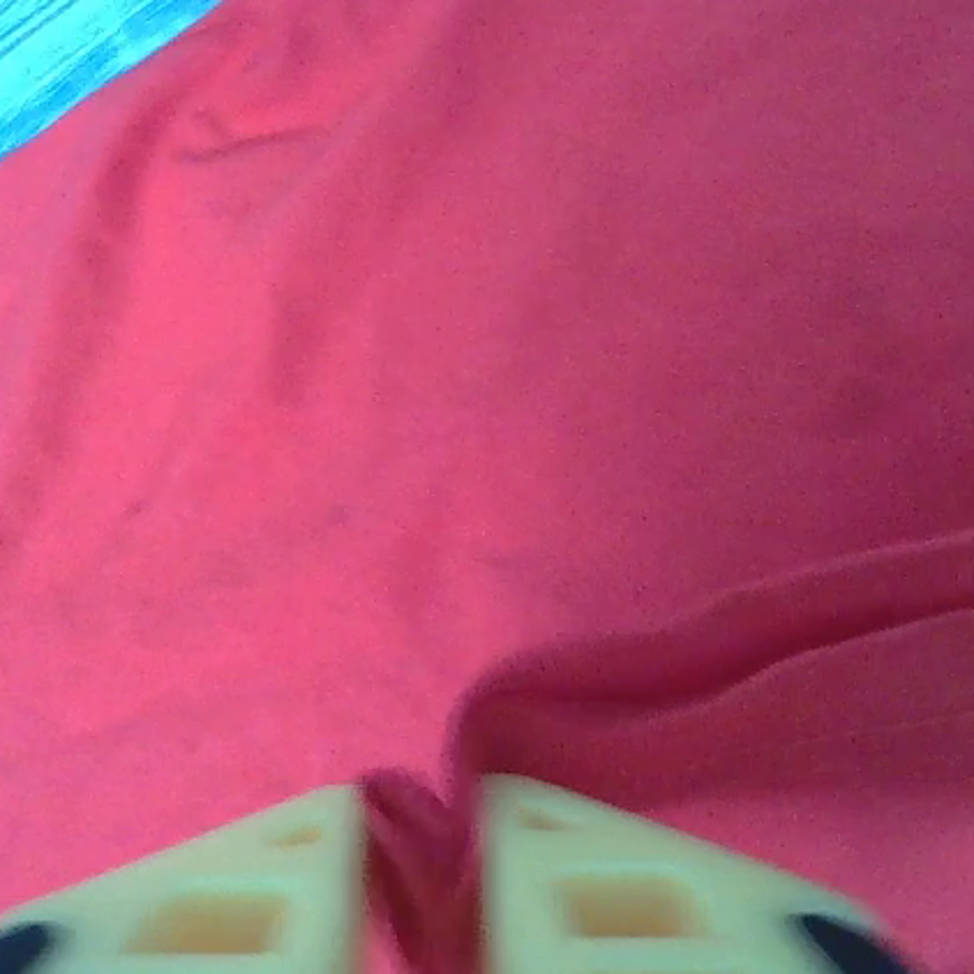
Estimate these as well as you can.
jaw alignment to the red cloth seen at column 631, row 317: 3.7 cm to the right, 3.1 cm up.
the red cloth seen at column 631, row 317 forward distance from tips along the approach axis: 8.4 cm.
